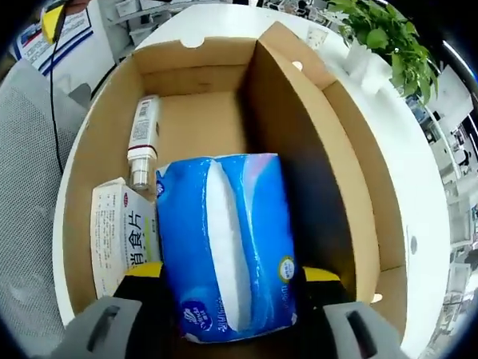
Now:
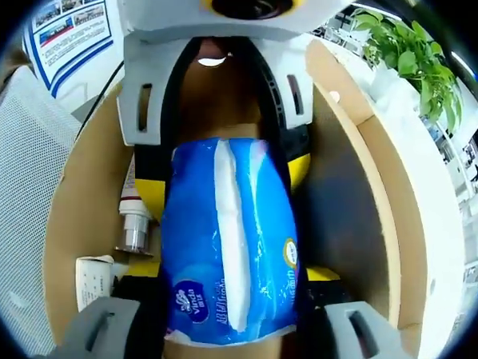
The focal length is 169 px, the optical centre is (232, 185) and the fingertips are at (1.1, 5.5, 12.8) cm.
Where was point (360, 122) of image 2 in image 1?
[325, 87]
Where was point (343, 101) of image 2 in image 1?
[306, 70]
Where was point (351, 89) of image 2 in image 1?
[313, 58]
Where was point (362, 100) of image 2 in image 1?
[325, 68]
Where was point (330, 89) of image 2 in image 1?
[292, 59]
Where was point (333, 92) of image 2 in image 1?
[296, 62]
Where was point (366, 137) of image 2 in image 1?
[333, 102]
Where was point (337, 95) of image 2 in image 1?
[300, 64]
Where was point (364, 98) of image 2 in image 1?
[326, 66]
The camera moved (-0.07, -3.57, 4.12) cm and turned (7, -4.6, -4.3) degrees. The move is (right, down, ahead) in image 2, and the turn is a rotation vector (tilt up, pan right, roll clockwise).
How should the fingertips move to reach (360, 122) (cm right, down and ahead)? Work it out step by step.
In image 1: (325, 87)
Lens distortion: too large to triangulate
Depth ≈ 17.9 cm
Right of the camera ≈ 18.7 cm
Down from the camera ≈ -9.2 cm
From the fingertips = (right, down, depth) − fingertips = (18.7, -9.2, 17.9) − (1.1, 5.5, 12.8) = (17.6, -14.7, 5.1) cm
If I closed now, would that point be between the fingertips? no
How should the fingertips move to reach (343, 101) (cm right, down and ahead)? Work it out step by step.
In image 1: (306, 70)
Lens distortion: too large to triangulate
Depth ≈ 15.6 cm
Right of the camera ≈ 13.8 cm
Down from the camera ≈ -10.4 cm
From the fingertips = (right, down, depth) − fingertips = (13.8, -10.4, 15.6) − (1.1, 5.5, 12.8) = (12.7, -15.9, 2.8) cm
If I closed now, would that point be between the fingertips? no
